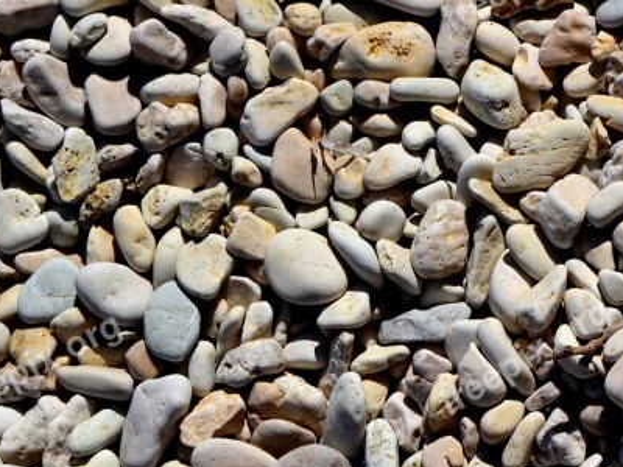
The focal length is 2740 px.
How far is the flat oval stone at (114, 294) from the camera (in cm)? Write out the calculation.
Endpoints: (75, 279), (147, 306)
True span ≈ 2.6 cm
Span in pixels = √((147 − 75)² + (306 − 279)²) = 77 px
Distance = focal length × true span / span in pixels = 2740 × 2.6 / 77 = 92.5 cm
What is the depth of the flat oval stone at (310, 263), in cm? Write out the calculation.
Endpoints: (263, 269), (345, 269)
True span ≈ 2.7 cm
Span in pixels = 345 − 263 = 82 px
Distance = focal length × true span / span in pixels = 2740 × 2.7 / 82 = 90.2 cm
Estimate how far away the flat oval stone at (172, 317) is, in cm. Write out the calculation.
Endpoints: (172, 280), (172, 363)
True span ≈ 2.8 cm
Span in pixels = 363 − 280 = 83 px
Distance = focal length × true span / span in pixels = 2740 × 2.8 / 83 = 92.4 cm
